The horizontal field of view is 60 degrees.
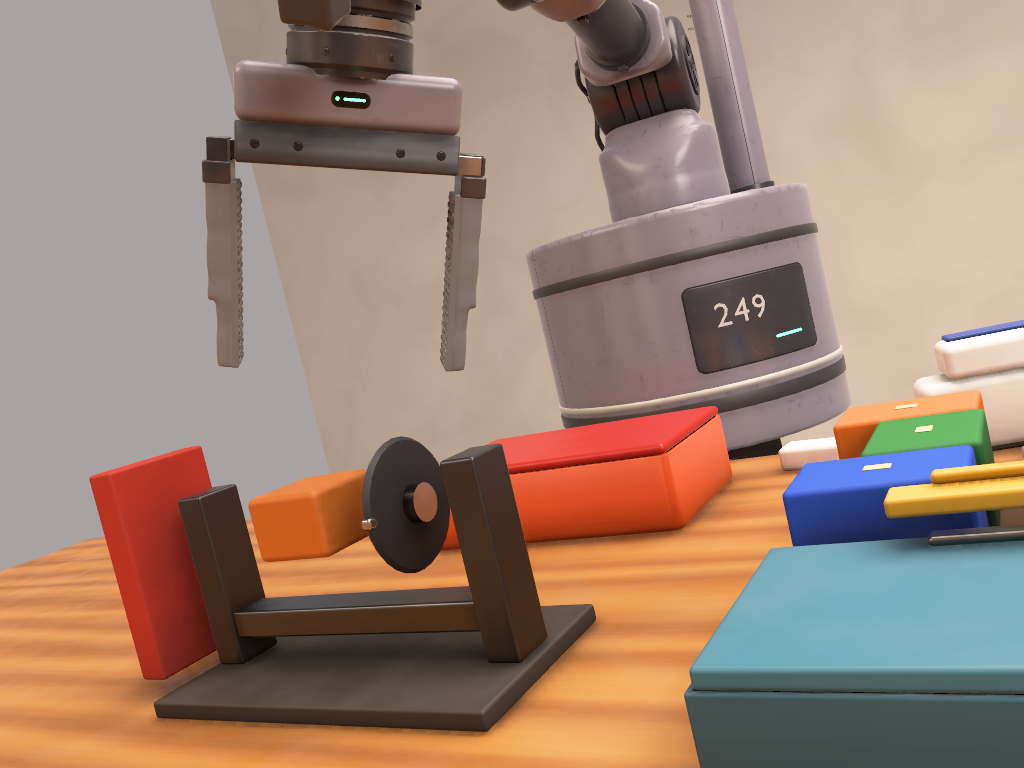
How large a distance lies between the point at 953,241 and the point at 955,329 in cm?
26.2

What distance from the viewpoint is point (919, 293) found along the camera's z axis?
2.690 metres

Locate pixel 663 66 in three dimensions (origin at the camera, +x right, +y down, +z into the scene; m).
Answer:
(0.166, -0.347, 0.968)

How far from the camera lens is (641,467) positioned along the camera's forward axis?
61.8 cm

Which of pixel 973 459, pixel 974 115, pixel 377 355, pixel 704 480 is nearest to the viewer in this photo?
pixel 973 459

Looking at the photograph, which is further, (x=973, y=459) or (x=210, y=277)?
(x=210, y=277)

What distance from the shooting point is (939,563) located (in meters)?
0.323

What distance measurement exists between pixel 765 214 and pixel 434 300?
2.678m

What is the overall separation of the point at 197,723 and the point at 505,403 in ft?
9.832

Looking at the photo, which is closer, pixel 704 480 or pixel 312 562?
pixel 704 480

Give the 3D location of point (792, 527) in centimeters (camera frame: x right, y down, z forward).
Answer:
(12.8, 6.6, 40.4)

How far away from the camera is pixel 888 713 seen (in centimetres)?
25.6

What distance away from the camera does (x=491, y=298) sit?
3407mm

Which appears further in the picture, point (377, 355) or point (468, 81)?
point (377, 355)

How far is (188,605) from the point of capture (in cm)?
54.3

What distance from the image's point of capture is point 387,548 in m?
0.430

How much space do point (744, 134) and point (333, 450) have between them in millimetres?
3093

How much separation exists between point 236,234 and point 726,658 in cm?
31.7

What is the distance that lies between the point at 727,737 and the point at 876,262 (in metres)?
2.713

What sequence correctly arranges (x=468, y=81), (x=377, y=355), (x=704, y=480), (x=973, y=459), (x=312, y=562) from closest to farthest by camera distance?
(x=973, y=459) → (x=704, y=480) → (x=312, y=562) → (x=468, y=81) → (x=377, y=355)

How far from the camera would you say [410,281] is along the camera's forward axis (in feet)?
11.723

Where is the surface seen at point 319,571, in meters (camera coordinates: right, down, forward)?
(-0.163, 0.158, 0.747)

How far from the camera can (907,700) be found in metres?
0.252
